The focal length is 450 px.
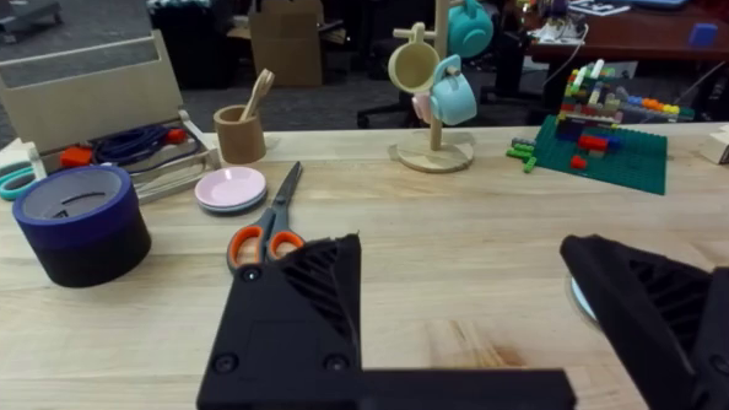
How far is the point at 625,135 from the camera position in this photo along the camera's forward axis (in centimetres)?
63.1

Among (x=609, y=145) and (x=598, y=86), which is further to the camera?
(x=609, y=145)

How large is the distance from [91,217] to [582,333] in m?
0.417

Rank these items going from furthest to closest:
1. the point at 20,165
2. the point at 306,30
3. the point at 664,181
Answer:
the point at 306,30
the point at 20,165
the point at 664,181

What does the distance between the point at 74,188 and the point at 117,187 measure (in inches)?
1.76

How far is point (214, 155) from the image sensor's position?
0.556 meters

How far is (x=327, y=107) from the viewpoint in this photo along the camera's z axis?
9.496 ft

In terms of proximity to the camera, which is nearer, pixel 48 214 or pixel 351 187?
pixel 48 214

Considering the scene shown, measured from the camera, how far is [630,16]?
1.573 meters

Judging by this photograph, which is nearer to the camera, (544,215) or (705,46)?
(544,215)

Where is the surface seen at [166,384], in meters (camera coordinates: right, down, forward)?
(-0.146, 0.132, 0.326)

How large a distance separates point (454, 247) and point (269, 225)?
191 millimetres

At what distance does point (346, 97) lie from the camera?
3021 millimetres

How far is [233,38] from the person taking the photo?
309.5cm

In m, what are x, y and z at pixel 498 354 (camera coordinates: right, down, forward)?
(0.104, 0.116, 0.345)

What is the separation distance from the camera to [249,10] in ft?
10.733

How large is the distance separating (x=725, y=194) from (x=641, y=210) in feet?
0.375

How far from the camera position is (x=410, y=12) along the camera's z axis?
232.7 cm

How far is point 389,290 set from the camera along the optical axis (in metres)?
0.401

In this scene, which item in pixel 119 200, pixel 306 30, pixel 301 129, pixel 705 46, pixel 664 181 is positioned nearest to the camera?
pixel 119 200

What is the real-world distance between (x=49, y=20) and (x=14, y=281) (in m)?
4.688

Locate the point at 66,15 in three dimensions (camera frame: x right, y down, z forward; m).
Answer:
(-2.773, -1.765, 4.167)

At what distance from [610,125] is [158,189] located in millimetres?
571
